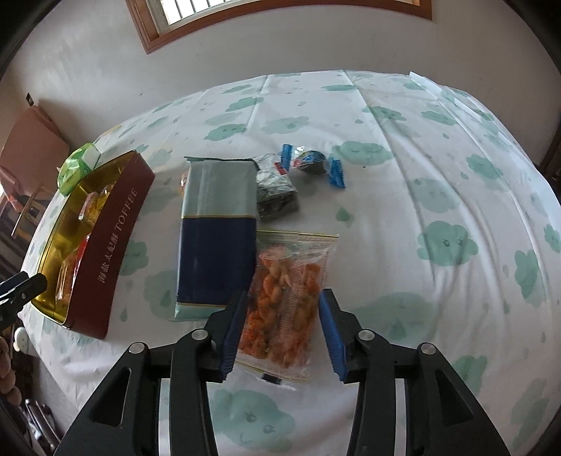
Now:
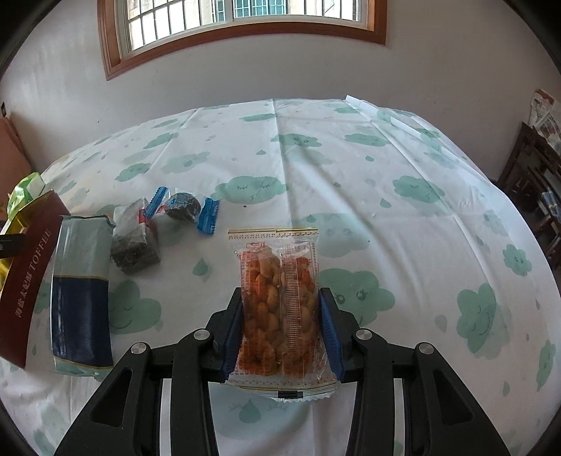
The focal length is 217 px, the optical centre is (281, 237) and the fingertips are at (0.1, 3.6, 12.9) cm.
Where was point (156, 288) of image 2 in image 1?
[302, 232]
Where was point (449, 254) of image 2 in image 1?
[508, 222]
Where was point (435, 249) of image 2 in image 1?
[499, 217]
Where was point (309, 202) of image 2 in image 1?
[412, 168]
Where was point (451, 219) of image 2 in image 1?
[508, 195]
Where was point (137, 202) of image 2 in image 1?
[267, 157]
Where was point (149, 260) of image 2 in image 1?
[292, 208]
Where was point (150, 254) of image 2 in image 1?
[294, 203]
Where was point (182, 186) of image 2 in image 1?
[301, 145]
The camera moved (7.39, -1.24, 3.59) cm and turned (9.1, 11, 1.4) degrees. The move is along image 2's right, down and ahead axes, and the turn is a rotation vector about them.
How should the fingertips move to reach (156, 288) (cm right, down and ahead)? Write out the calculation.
Same point in image 1: (302, 232)
Lens distortion: too large to triangulate
Depth by eye ≈ 13.4 cm
Right of the camera ≈ -9.0 cm
Down from the camera ≈ 3.6 cm
Offset = (right, down, depth) − fingertips = (-9.0, 3.6, 13.4) − (0.1, 3.6, 12.9) = (-9.1, 0.0, 0.5) cm
If I closed now, would that point be between the fingertips? no
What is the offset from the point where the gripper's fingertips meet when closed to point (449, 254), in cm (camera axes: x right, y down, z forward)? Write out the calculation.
Same point in image 1: (508, 222)
Lens distortion: too large to triangulate
Depth by eye ≈ 14.4 cm
Right of the camera ≈ 14.4 cm
Down from the camera ≈ 1.4 cm
Offset = (right, down, depth) − fingertips = (14.4, 1.4, 14.4) − (0.1, 3.6, 12.9) = (14.3, -2.2, 1.5) cm
If I closed now, would that point be between the fingertips? no
